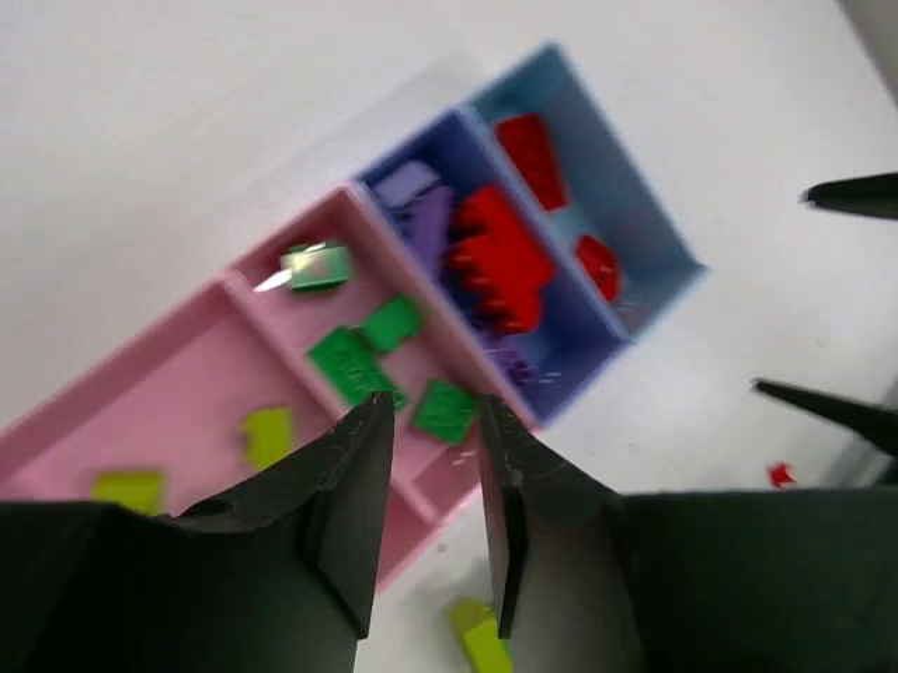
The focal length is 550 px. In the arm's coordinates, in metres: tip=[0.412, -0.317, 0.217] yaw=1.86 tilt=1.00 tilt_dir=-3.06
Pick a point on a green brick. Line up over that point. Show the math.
Green brick: pixel (446, 410)
Spot straight below the gripper: (347, 394)
Offset right in the picture ≈ 0.058 m
Offset up in the picture ≈ -0.010 m
Picture right, in the arm's axes = (cos(yaw), sin(yaw)) = (cos(1.86), sin(1.86)) = (-0.285, 0.958)
Picture up, in the arm's axes = (-sin(yaw), cos(yaw)) = (-0.958, -0.285)
Move = offset right · picture right + offset up · picture up = 0.058 · (-0.285, 0.958) + (-0.010) · (-0.958, -0.285) = (-0.007, 0.058) m
Target = tip + move = (0.412, -0.317) + (-0.007, 0.058) = (0.405, -0.259) m
Distance to move = √((-0.007)² + 0.058²) = 0.058 m
Lined up to begin with (within 0.02 m)? 0.058 ≥ 0.02, so no
